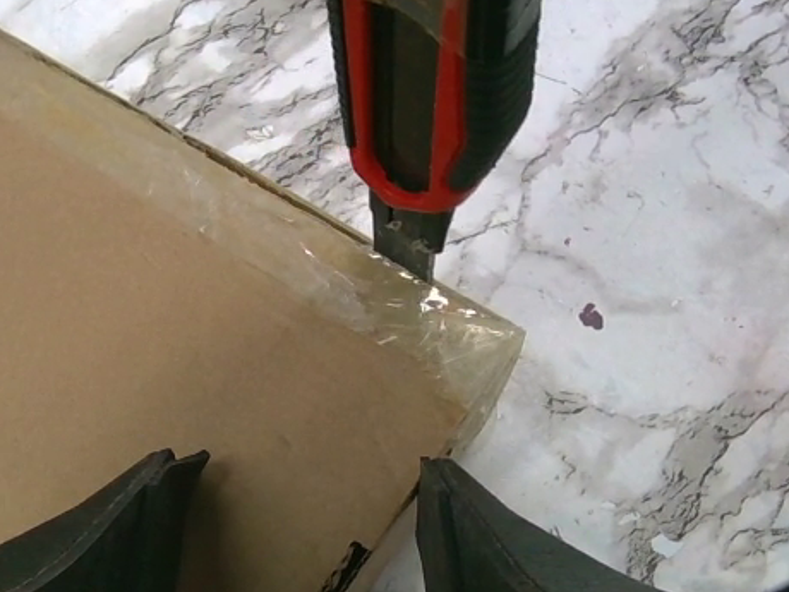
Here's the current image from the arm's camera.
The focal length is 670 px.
Along the camera's viewing axis, the cardboard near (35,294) is 6.6 inches out.
The side of the gripper that the cardboard is on is the left.
